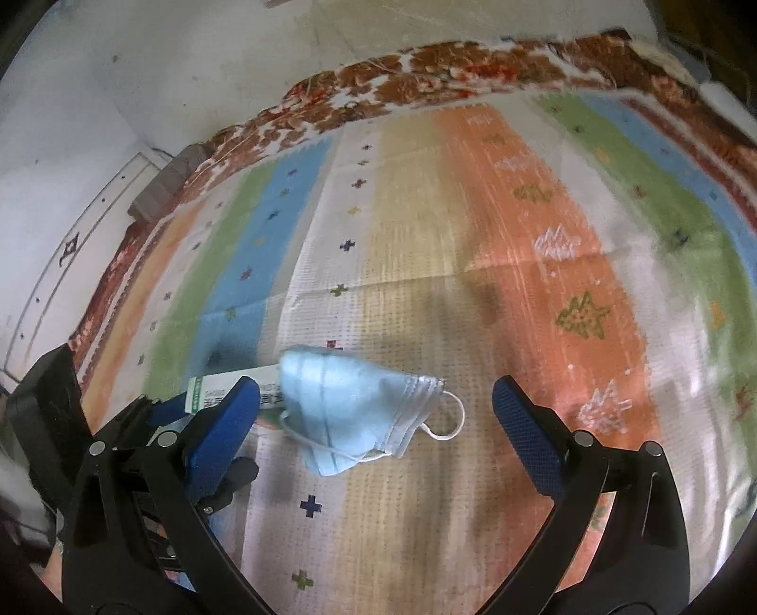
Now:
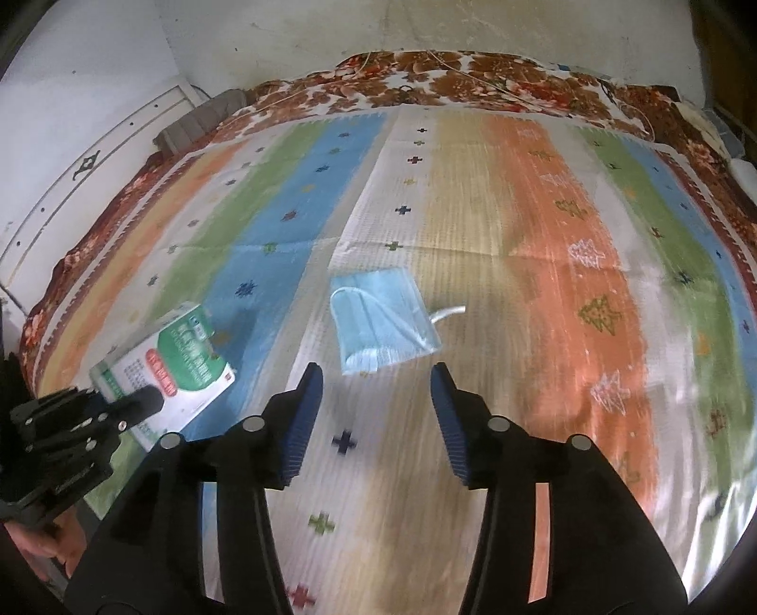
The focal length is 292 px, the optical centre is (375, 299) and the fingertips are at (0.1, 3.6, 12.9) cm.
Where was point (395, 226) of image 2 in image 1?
[340, 266]
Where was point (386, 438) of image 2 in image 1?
[348, 502]
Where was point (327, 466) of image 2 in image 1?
[298, 529]
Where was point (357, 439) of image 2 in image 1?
[322, 503]
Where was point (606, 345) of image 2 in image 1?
[594, 353]
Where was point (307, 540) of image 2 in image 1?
[292, 594]
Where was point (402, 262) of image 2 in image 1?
[348, 307]
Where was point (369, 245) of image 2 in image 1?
[315, 294]
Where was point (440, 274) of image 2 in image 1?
[389, 313]
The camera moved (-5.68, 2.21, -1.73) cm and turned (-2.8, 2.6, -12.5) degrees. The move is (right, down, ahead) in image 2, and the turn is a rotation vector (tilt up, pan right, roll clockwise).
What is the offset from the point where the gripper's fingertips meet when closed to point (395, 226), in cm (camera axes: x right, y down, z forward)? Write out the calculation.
Same point in image 1: (340, 266)
Lens distortion: small
Without the rotation = (340, 266) rotated by (2.8, -2.6, 12.5) degrees = (336, 243)
Shift in x = 336 - 395 = -59 px
Pixels from centre = 336 - 375 = -39 px
Depth = (focal length * move right - pixels from centre * move ahead) / shift = (292 * (-5.68) - (-39) * (-1.73)) / (-59) = (-1658.56 - 67.47) / (-59) = -1726.03 / (-59) = 29.3 cm
Right of the camera: about 2.0 cm
Down from the camera: about -7.5 cm
Offset = (right, down, depth) - fingertips = (2.0, -7.5, 29.3) - (0.1, 3.6, 12.9) = (1.9, -11.1, 16.4) cm
Between the fingers? no
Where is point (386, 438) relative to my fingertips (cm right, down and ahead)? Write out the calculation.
Same point in image 1: (348, 502)
Lens distortion: too large to triangulate
Depth: about 17.0 cm
Right of the camera: about 0.7 cm
Down from the camera: about 8.8 cm
Offset = (right, down, depth) - fingertips = (0.7, 8.8, 17.0) - (0.1, 3.6, 12.9) = (0.6, 5.2, 4.1) cm
Between the fingers? no
